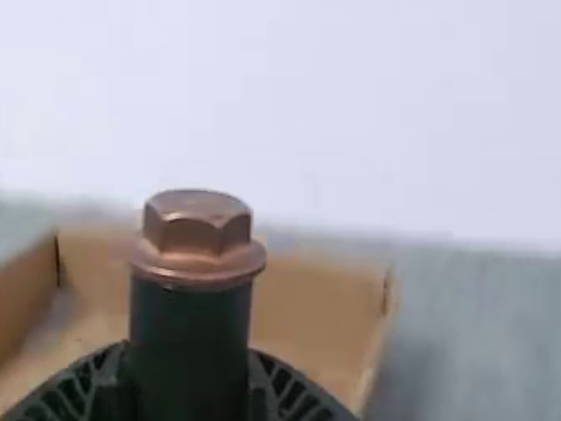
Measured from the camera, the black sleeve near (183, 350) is 10 centimeters away.
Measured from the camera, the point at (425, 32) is 39 centimeters away.
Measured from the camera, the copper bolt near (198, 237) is 10 centimeters away.
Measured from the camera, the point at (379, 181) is 42 centimeters away.
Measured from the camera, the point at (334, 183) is 43 centimeters away.
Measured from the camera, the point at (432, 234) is 42 centimeters away.
